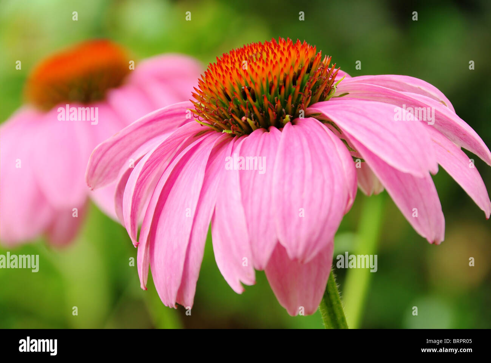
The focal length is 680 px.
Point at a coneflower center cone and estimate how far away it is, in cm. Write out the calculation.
Location: (261, 86)
Edge pixels: (192, 110), (334, 64)
Apparent size = sqrt((334 - 192)^2 + (110 - 64)^2) = 149 px
Actual size ≈ 3.5 cm
Distance from the camera = focal length * actual size / apparent size = 680 * 3.5 / 149 = 16.0 cm
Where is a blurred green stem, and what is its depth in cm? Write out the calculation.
Location: (363, 248)
Edge pixels: (349, 326), (376, 195)
Apparent size = sqrt((376 - 349)^2 + (326 - 195)^2) = 134 px
Actual size ≈ 3.8 cm
Distance from the camera = focal length * actual size / apparent size = 680 * 3.8 / 134 = 19.3 cm
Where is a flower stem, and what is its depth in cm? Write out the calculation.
Location: (332, 306)
Edge pixels: (331, 270), (335, 328)
Apparent size = sqrt((335 - 331)^2 + (328 - 270)^2) = 58 px
Actual size ≈ 1.3 cm
Distance from the camera = focal length * actual size / apparent size = 680 * 1.3 / 58 = 15.2 cm
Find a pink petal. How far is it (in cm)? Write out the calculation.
Location: (177, 217)
Edge pixels: (162, 301), (205, 135)
Apparent size = sqrt((205 - 162)^2 + (301 - 135)^2) = 171 px
Actual size ≈ 3.6 cm
Distance from the camera = focal length * actual size / apparent size = 680 * 3.6 / 171 = 14.3 cm
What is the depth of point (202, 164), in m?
0.147
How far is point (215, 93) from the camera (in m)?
0.166
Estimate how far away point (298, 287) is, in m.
0.138
